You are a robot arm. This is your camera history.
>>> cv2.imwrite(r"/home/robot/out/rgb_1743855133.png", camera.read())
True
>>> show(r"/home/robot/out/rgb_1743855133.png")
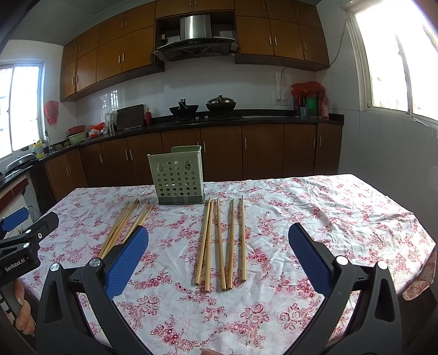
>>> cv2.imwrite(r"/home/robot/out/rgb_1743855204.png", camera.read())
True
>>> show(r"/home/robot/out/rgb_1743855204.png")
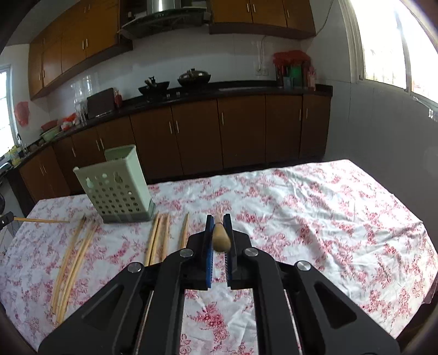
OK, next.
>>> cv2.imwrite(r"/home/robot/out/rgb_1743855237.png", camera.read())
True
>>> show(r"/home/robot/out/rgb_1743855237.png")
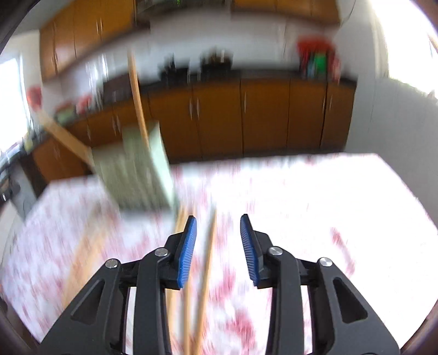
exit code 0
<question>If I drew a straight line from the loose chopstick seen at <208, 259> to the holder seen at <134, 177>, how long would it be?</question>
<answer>approx 6.6 inches</answer>
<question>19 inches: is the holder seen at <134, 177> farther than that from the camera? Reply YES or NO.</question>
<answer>NO</answer>
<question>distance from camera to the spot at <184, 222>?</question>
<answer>It's 11.0 inches away.</answer>
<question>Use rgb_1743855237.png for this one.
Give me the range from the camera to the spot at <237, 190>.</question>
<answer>Its depth is about 13.3 inches.</answer>
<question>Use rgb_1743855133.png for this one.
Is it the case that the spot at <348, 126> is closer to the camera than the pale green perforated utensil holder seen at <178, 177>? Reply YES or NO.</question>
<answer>NO</answer>
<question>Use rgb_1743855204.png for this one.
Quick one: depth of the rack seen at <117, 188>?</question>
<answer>The rack seen at <117, 188> sits about 10.4 inches away.</answer>
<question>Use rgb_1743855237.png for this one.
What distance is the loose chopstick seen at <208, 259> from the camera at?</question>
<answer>8.7 inches or so.</answer>
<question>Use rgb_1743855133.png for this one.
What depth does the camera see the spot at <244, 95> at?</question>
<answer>73.4 inches from the camera.</answer>
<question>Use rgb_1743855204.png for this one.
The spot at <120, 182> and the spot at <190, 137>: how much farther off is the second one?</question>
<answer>Around 44.6 inches deeper.</answer>
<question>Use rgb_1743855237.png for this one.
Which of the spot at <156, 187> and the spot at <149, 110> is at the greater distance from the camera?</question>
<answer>It's the spot at <149, 110>.</answer>
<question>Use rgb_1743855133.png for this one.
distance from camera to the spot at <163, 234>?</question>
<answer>The depth is 12.8 inches.</answer>
